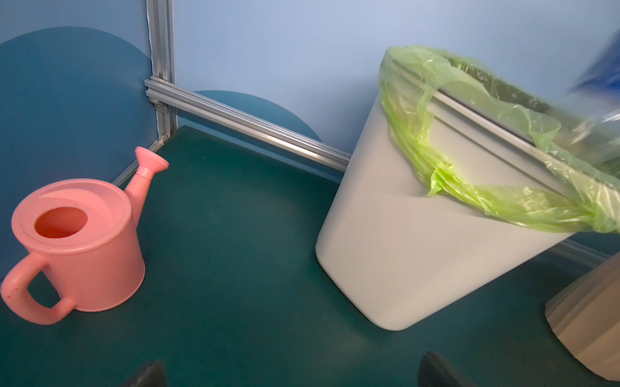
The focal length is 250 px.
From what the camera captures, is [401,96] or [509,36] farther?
[509,36]

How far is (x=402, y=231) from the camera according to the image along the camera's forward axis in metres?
0.296

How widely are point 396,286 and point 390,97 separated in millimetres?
212

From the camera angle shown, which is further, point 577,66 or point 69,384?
point 577,66

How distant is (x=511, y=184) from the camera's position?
21.7 cm

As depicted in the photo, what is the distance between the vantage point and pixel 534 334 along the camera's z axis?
510 mm

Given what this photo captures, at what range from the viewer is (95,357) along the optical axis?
23.4cm

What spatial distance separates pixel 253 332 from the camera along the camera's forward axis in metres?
0.313

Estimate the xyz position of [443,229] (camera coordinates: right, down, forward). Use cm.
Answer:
(13.3, 3.6, 26.4)

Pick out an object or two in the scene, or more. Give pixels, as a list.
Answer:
- bottle [617,75]

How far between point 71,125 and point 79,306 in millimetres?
240

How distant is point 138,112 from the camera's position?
0.478m

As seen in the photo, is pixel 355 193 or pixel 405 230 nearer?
pixel 405 230

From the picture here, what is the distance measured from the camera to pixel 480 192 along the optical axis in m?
0.229

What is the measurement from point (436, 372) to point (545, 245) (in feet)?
0.736

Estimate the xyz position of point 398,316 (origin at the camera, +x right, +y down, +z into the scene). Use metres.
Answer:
(0.122, 0.162, 0.348)

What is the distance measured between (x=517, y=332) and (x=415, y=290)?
0.355 metres

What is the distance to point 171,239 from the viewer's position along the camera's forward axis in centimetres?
36.4
